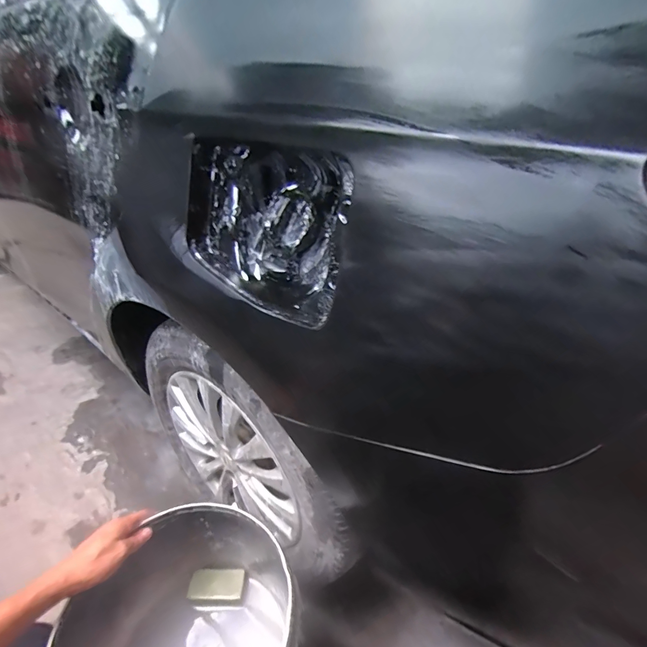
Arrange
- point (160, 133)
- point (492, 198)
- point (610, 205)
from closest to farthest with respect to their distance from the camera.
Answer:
point (610, 205), point (492, 198), point (160, 133)

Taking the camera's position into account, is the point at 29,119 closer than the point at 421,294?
No

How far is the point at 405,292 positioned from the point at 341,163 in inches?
5.18

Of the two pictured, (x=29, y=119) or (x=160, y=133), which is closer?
(x=160, y=133)

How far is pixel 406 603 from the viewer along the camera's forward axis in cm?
74.9

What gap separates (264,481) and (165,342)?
1.021 ft

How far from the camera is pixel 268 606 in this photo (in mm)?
846

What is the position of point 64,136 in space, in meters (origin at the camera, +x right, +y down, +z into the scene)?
(-0.412, -0.296, 0.617)

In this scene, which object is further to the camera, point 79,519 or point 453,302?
point 79,519

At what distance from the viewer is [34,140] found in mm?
675

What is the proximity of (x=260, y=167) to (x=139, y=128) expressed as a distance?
18.1 centimetres

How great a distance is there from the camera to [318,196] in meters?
0.442

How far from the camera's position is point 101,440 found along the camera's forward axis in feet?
3.819

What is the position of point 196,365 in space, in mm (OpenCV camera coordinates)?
(-214, 71, 631)

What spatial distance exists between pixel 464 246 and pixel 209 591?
707mm

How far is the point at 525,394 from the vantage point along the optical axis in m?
0.284

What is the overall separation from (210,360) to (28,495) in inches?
34.37

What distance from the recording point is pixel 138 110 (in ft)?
1.596

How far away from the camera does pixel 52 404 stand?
130.0cm

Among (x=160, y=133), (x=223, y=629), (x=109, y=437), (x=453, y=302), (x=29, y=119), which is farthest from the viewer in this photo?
(x=223, y=629)

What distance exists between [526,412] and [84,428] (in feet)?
4.331

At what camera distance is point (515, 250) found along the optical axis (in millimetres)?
262

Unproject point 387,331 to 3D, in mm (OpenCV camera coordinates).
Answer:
(57, 8, 336)
